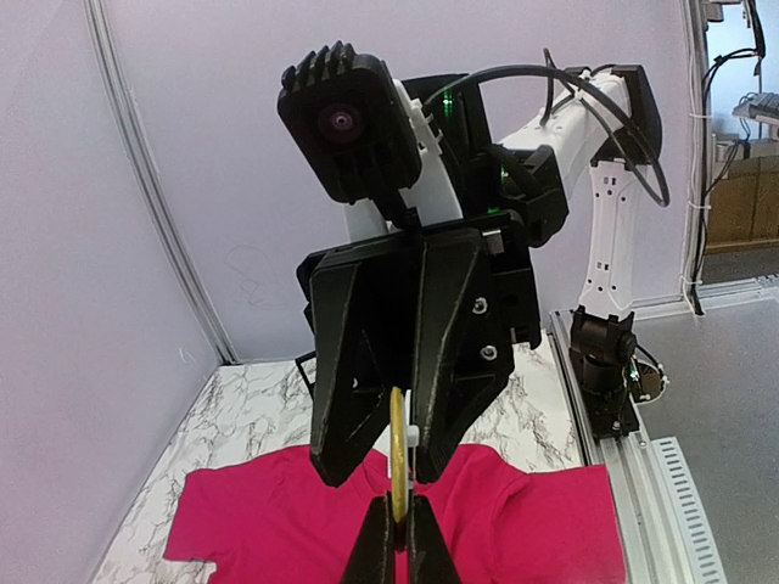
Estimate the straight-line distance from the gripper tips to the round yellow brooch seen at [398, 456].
Approx. 0.7 in.

